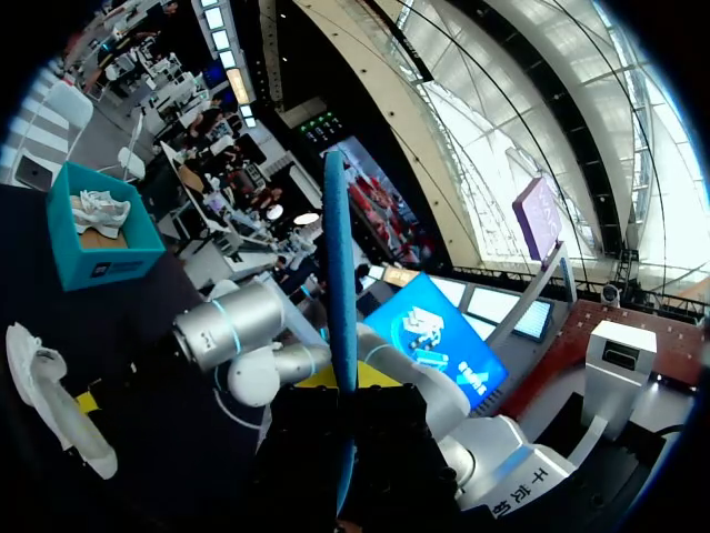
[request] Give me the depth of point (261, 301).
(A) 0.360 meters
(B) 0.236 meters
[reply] A
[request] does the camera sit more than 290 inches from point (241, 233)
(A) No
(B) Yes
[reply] A
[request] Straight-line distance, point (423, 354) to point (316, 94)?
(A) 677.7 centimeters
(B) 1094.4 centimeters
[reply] A
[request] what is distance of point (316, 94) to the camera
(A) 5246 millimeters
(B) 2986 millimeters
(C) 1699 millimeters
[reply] A
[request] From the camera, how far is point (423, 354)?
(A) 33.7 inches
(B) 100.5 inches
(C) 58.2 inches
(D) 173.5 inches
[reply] C
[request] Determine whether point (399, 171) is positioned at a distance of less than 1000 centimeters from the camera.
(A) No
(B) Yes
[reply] B
